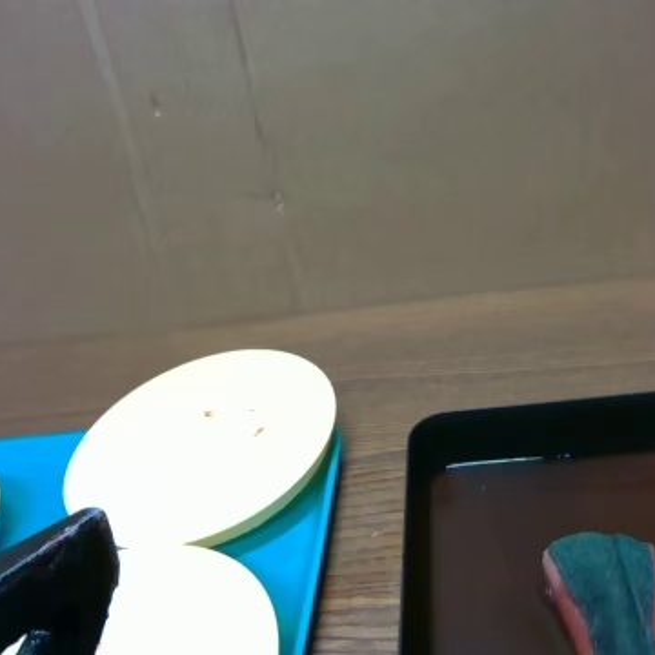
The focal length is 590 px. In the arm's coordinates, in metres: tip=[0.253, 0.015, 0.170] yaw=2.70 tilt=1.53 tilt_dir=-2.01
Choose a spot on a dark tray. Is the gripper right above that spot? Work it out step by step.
Dark tray: at (532, 473)
Going straight down, the gripper lands: below the picture
Offset right in the picture ~ 0.058 m
Offset up in the picture ~ 0.215 m
Picture right, in the arm's axes = (cos(yaw), sin(yaw)) = (cos(2.70), sin(2.70)) = (-0.904, 0.427)
Picture up, in the arm's axes = (-sin(yaw), cos(yaw)) = (-0.427, -0.904)
Move = offset right * picture right + offset up * picture up = 0.058 * (-0.904, 0.427) + 0.215 * (-0.427, -0.904) = (-0.144, -0.170) m
Goal = tip + move = (0.253, 0.015) + (-0.144, -0.170) = (0.109, -0.155) m
Length of the move = sqrt((-0.144)**2 + (-0.170)**2) = 0.223 m
Lined up (within 0.02 m)? 0.223 >= 0.02, so no
